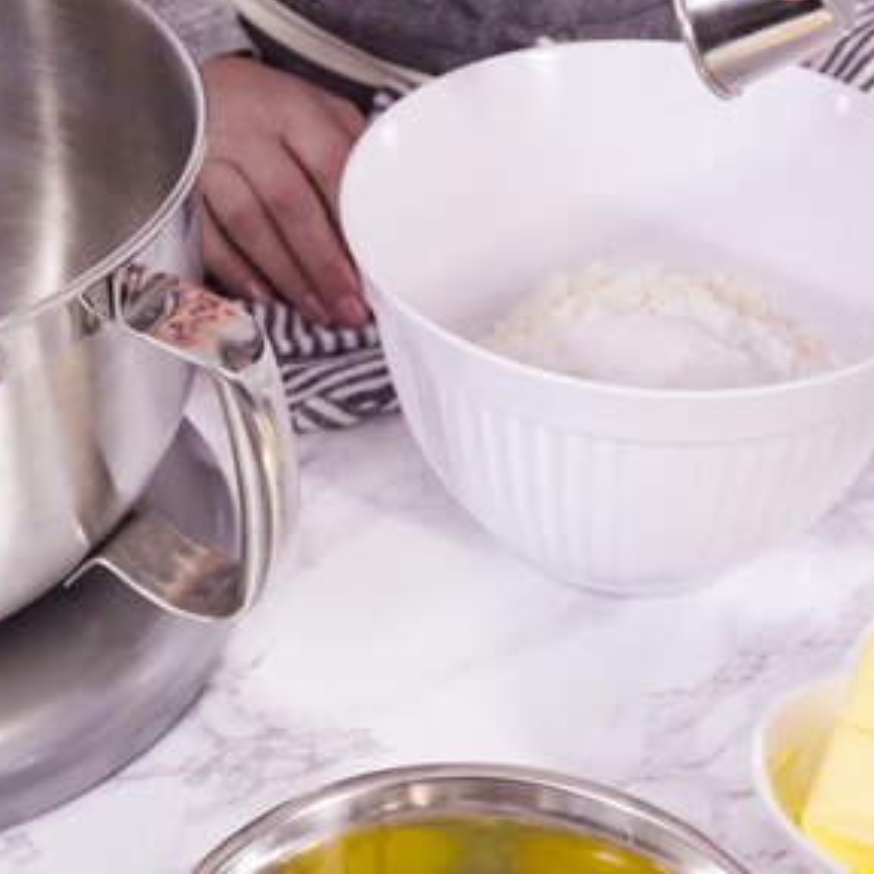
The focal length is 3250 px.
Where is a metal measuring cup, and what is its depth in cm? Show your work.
Position in the image: (754, 10)
Edge pixels: (678, 7), (854, 19)
Size in pixels = √((854 − 678)² + (19 − 7)²) = 176 px
True size ≈ 6.1 cm
Distance from the camera = focal length × true size / size in pixels = 3250 × 6.1 / 176 = 112.6 cm
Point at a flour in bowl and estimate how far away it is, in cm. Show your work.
Position in the image: (657, 332)
Edge pixels: (502, 320), (820, 344)
Size in pixels = √((820 − 502)² + (344 − 320)²) = 319 px
True size ≈ 11.6 cm
Distance from the camera = focal length × true size / size in pixels = 3250 × 11.6 / 319 = 118.2 cm
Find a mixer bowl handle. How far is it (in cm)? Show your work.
Position in the image: (247, 444)
Edge pixels: (204, 289), (210, 620)
Size in pixels = √((210 − 204)² + (620 − 289)²) = 331 px
True size ≈ 10.7 cm
Distance from the camera = focal length × true size / size in pixels = 3250 × 10.7 / 331 = 105.1 cm
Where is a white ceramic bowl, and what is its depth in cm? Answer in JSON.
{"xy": [669, 207], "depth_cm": 127.4}
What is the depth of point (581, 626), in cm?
116.4
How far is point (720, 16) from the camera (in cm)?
112.2
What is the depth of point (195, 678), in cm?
113.0
